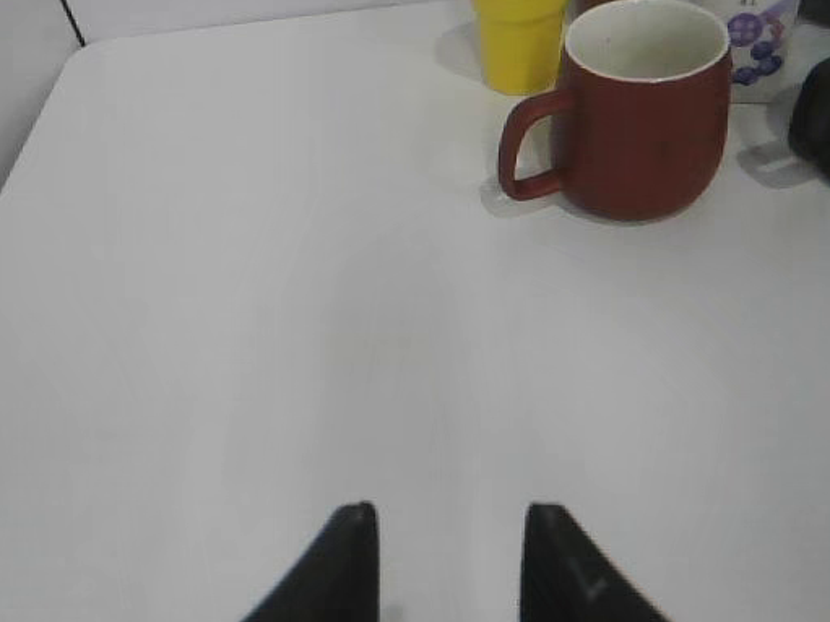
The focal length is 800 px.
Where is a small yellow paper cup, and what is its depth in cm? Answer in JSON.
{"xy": [522, 31], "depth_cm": 47.6}
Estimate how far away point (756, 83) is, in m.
0.467
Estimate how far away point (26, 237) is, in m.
0.462
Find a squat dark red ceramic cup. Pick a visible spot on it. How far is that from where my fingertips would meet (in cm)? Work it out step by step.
Where the fingertips would meet: at (447, 584), depth ≈ 12.0 cm
Squat dark red ceramic cup: at (639, 107), depth ≈ 36.5 cm
Ahead = object depth - fingertip depth = 36.5 - 12.0 = 24.5 cm
Right of the fingertips ≈ 9.3 cm
Down from the fingertips ≈ -14.5 cm
Distance = √(ahead² + right² + down²) = √(24.5² + 9.3² + (-14.5)²) = 29.9 cm
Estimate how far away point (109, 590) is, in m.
0.312
